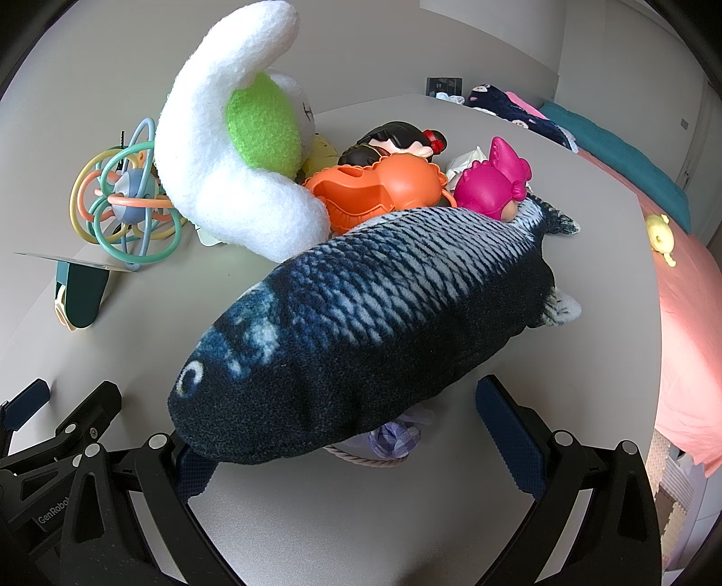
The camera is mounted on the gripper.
the point at (224, 147) camera range	8.9 centimeters.
farther one between the point at (232, 97) and the point at (495, 196)	The point at (495, 196).
the point at (261, 271)/the point at (196, 461) closer to camera	The point at (196, 461).
closest to lens, the point at (134, 429) or the point at (224, 357)	The point at (224, 357).
est. distance the point at (495, 196) to the point at (134, 429)	22.2 centimeters.
